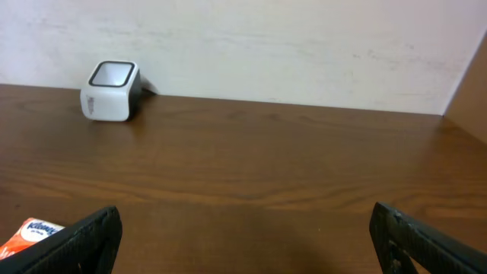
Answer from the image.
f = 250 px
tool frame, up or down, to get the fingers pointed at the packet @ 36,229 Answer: Down.
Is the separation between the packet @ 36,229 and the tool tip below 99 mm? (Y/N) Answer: N.
